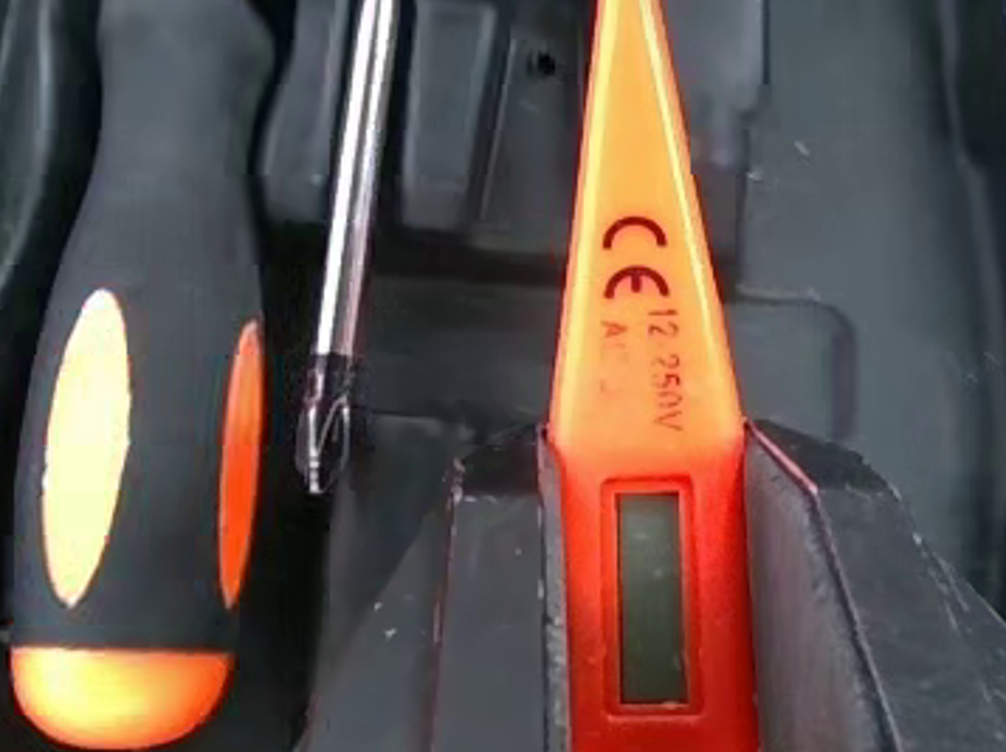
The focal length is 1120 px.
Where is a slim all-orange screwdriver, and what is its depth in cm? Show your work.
Position in the image: (626, 330)
Edge pixels: (547, 438), (744, 432)
Apparent size = √((744 - 547)² + (438 - 432)²) = 197 px
Actual size ≈ 1.6 cm
Distance = focal length × actual size / apparent size = 1120 × 1.6 / 197 = 9.1 cm
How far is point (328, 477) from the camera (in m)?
0.123
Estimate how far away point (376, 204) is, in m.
0.129
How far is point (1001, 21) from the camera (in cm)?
13.7
